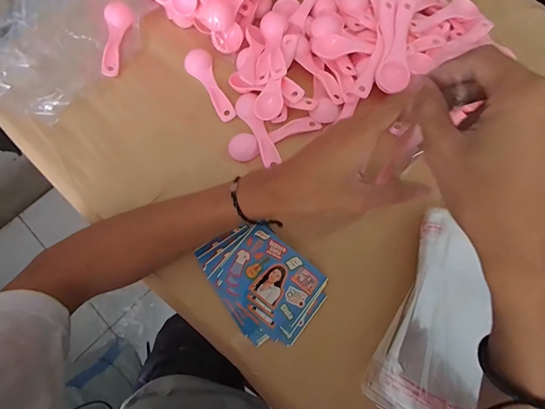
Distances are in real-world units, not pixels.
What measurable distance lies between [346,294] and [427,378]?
0.369ft

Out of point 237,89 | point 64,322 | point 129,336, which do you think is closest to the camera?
point 64,322

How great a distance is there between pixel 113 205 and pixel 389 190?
1.001 feet

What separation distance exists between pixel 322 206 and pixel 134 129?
0.914 ft

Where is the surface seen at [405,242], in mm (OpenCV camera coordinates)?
(143, 40, 359)

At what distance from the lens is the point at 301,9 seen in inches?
17.39

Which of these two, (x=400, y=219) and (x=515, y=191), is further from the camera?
(x=400, y=219)

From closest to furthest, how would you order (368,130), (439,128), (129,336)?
(439,128)
(368,130)
(129,336)

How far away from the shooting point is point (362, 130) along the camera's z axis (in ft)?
0.837

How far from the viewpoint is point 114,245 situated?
0.310 m

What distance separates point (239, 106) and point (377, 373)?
32.1cm

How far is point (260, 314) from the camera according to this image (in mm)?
328

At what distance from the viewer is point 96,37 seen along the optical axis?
431 millimetres

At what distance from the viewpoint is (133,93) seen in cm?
43.4

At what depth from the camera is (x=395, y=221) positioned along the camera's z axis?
368 mm

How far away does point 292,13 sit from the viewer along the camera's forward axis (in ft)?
1.451

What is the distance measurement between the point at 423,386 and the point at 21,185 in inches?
57.81

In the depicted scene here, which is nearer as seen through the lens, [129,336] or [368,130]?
[368,130]

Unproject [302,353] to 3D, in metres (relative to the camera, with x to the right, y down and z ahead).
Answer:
(0.033, 0.165, 0.371)

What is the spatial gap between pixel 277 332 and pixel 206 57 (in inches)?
13.60

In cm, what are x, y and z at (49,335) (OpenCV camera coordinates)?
(-19.4, 11.4, 29.1)

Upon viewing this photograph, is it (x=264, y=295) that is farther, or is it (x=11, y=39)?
(x=11, y=39)

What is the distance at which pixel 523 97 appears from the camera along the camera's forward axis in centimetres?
16.5
